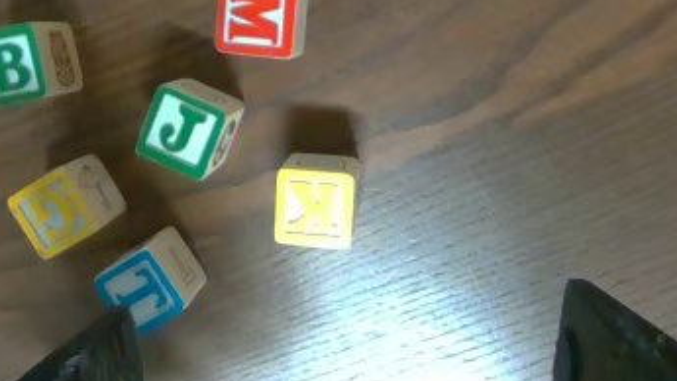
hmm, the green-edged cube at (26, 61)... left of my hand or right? Left.
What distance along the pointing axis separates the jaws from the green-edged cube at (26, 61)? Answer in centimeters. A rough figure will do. 17 centimeters.
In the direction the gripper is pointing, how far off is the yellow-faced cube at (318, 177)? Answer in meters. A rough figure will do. 0.14 meters.
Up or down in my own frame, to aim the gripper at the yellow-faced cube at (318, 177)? Down.
